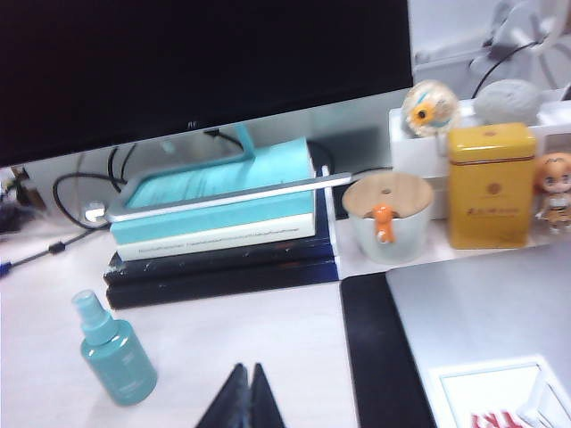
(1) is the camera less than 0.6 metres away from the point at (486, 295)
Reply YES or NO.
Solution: YES
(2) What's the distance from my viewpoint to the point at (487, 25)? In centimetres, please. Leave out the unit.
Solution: 61.7
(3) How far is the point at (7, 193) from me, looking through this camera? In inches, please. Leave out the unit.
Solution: 32.1
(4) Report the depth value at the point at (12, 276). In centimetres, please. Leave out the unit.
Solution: 64.4
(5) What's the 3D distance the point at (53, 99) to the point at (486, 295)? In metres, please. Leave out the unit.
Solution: 0.526
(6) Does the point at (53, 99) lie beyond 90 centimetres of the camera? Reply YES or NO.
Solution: NO
